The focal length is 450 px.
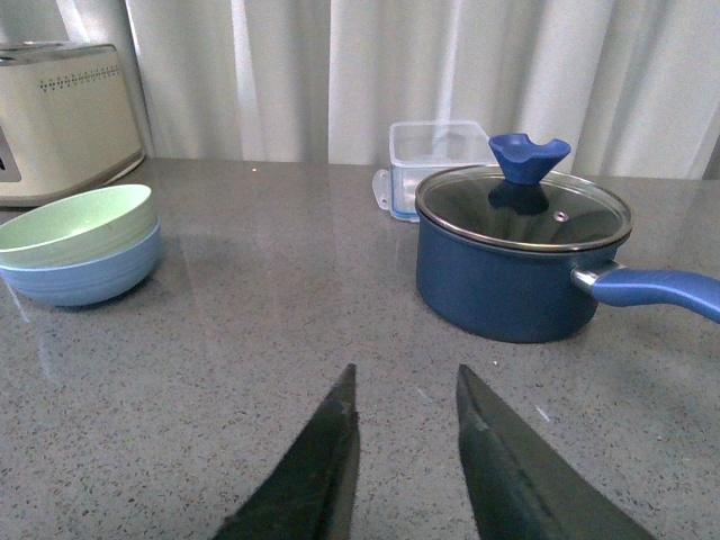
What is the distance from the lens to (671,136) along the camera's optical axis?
647 mm

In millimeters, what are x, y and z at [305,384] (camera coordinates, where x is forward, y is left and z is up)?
(300, 37, -73)

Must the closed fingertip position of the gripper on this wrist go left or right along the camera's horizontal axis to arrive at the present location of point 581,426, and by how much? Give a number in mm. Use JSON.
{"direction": "right", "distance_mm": 125}

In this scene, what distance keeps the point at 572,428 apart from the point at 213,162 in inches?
26.30

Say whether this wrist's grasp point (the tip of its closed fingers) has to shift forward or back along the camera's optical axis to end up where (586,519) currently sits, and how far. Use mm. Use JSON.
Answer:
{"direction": "back", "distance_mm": 41}

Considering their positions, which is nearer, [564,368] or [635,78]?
[564,368]

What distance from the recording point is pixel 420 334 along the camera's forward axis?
0.345 metres

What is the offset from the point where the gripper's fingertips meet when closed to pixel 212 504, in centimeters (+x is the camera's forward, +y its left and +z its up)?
(12.7, 8.4, -9.5)

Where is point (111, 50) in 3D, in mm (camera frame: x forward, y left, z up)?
(641, 359, 326)

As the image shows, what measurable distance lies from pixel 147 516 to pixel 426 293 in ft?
0.798

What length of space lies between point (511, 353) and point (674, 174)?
1.799ft

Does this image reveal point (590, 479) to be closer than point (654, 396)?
Yes

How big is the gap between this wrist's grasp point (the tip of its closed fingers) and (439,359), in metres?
0.229

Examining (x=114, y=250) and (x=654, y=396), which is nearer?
(x=654, y=396)

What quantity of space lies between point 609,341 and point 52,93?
642 mm

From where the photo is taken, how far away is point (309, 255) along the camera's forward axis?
0.459m

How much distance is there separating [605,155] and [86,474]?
0.755 metres

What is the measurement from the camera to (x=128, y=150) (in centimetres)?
69.4

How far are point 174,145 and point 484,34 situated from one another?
0.514m

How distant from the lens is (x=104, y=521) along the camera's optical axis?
220 mm

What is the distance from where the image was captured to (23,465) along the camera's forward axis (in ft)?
0.815

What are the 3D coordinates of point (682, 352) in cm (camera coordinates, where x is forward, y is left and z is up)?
(32.7, -23.7, -5.7)

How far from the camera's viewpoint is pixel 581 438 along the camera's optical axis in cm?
26.1

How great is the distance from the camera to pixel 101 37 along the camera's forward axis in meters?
0.658

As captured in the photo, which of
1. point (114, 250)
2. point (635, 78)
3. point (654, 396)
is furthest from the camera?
point (635, 78)

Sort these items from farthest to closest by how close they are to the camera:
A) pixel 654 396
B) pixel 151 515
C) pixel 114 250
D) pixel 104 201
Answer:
pixel 104 201
pixel 114 250
pixel 654 396
pixel 151 515

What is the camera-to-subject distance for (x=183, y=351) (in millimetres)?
330
